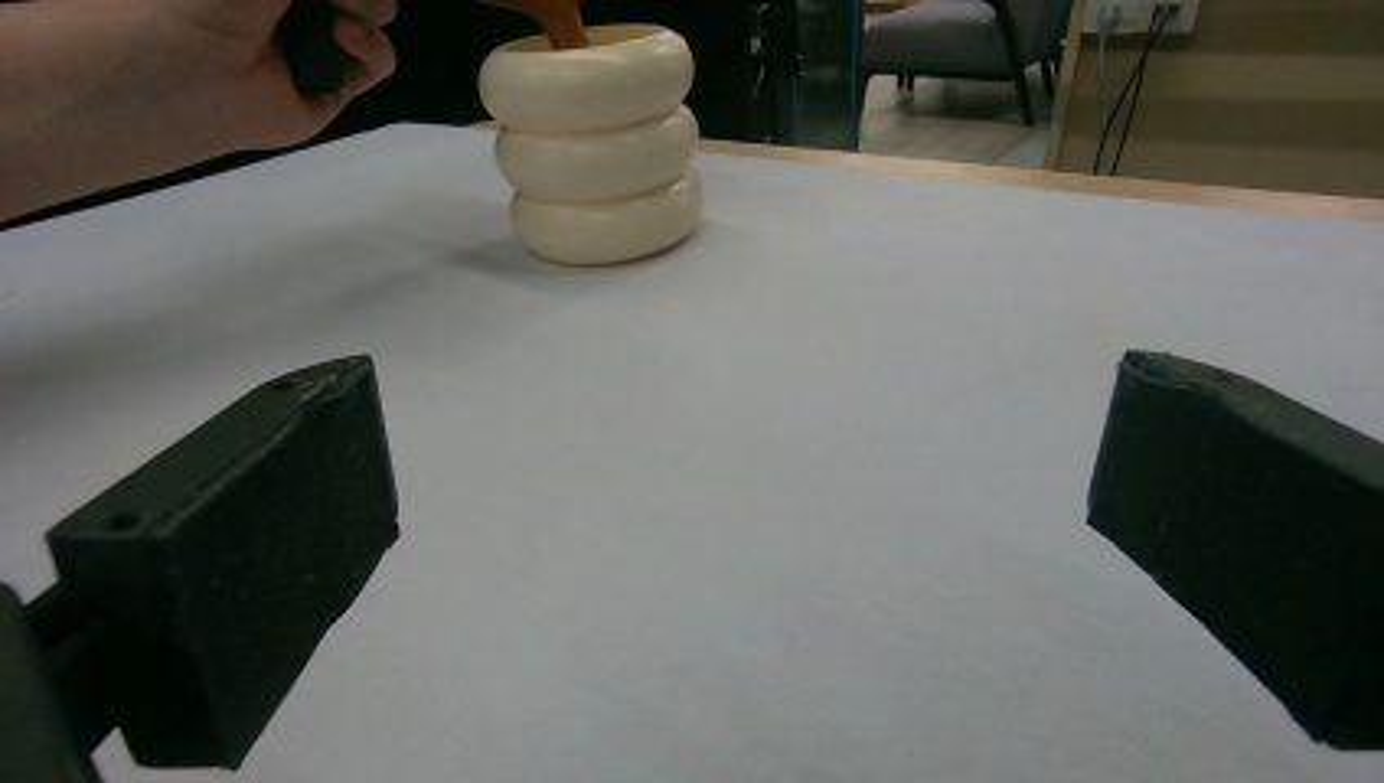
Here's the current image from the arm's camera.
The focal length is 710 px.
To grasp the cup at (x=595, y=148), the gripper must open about 0.094 m.
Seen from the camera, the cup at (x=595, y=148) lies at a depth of 0.322 m.
